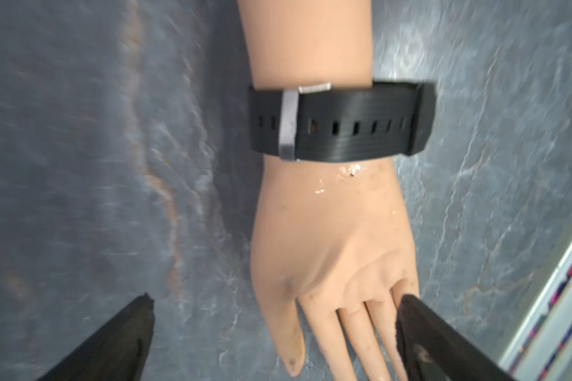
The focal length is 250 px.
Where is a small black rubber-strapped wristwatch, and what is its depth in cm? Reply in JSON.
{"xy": [317, 123], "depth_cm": 8.7}
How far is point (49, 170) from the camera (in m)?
0.143
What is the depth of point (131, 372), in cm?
8.2
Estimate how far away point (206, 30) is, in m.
0.130
